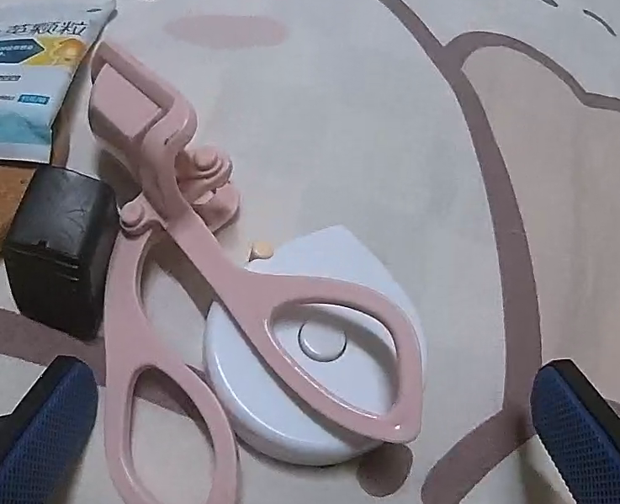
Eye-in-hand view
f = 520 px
estimated depth of the black cube @ x=57, y=263:
101 millimeters.
distance camera to the white disc @ x=256, y=384:
105 millimeters.
shallower of the pink curler @ x=125, y=323 and the sachet @ x=8, y=82:
The pink curler.
the spot at pixel x=473, y=45 or the spot at pixel x=592, y=464 in front:
The spot at pixel x=592, y=464.
the spot at pixel x=611, y=128 distance to camera:
210 millimeters.
